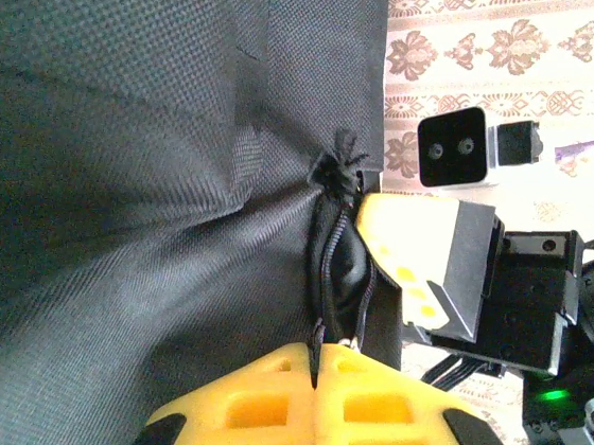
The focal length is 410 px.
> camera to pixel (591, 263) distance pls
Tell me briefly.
Seen from the camera, pixel (591, 263) lies at a depth of 23.0 cm.
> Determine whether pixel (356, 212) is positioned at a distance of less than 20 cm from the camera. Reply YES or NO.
YES.
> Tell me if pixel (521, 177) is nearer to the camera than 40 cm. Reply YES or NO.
YES.
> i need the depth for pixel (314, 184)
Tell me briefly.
From where the picture was taken, pixel (314, 184) is about 14.9 cm away.
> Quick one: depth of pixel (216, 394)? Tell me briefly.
Pixel (216, 394) is at a depth of 7.1 cm.
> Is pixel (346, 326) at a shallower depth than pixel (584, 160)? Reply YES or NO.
YES.
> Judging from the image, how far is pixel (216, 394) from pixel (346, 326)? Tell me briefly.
Taking depth into account, pixel (216, 394) and pixel (346, 326) are 9.3 cm apart.
